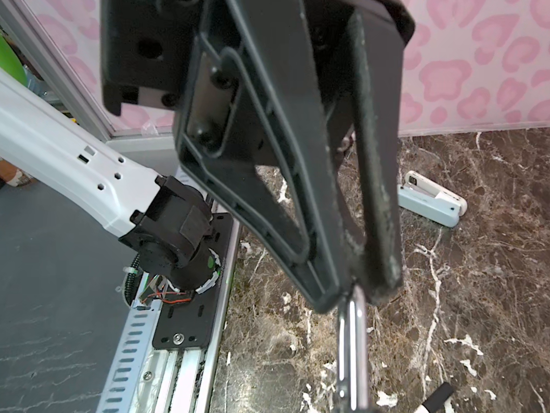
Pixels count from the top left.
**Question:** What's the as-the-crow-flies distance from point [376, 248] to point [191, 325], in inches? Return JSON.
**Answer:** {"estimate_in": 16.7}

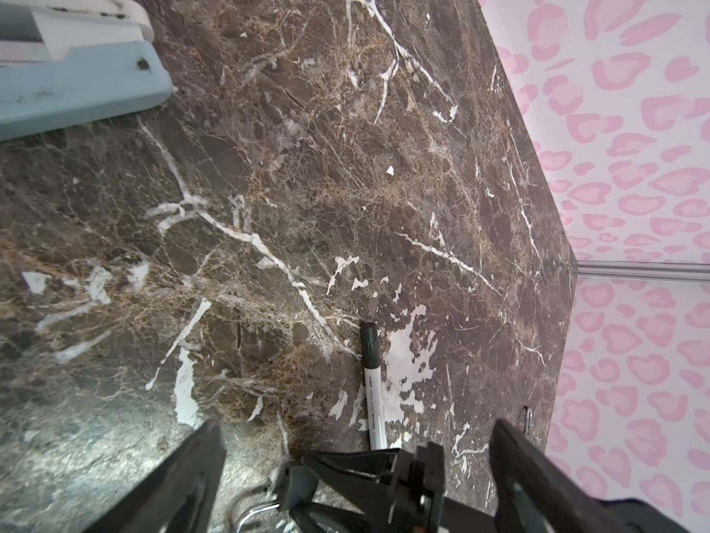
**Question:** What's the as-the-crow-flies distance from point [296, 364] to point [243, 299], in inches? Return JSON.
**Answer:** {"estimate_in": 2.6}

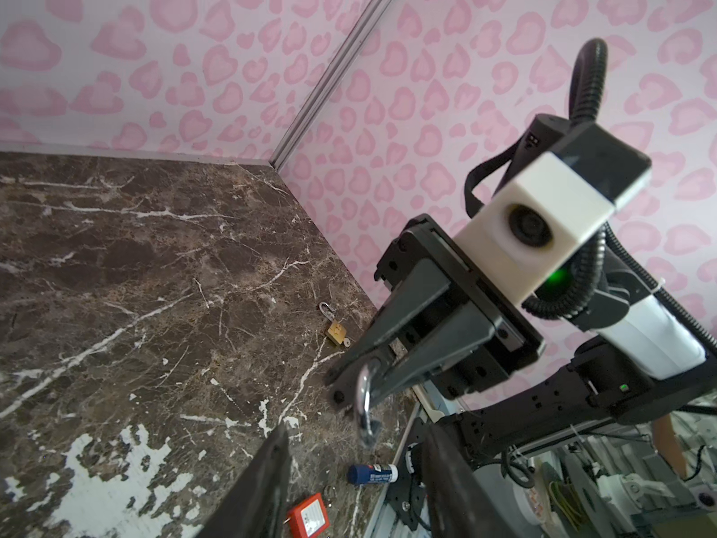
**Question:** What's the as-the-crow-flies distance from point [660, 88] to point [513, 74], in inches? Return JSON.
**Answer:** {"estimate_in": 10.1}

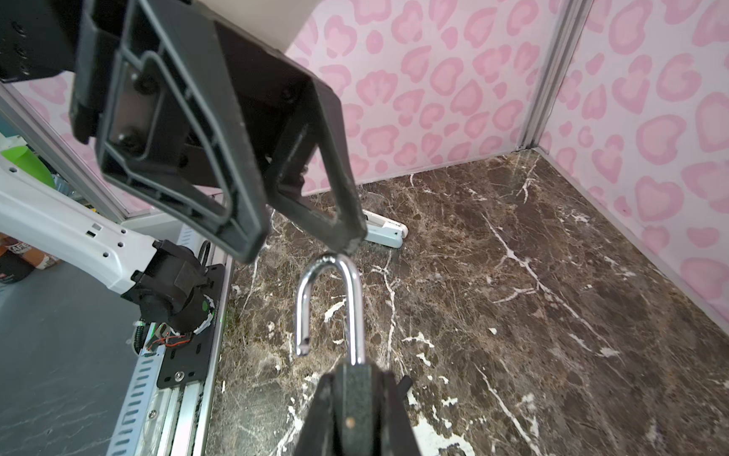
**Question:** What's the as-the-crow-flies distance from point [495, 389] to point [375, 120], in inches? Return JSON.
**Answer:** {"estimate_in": 20.5}

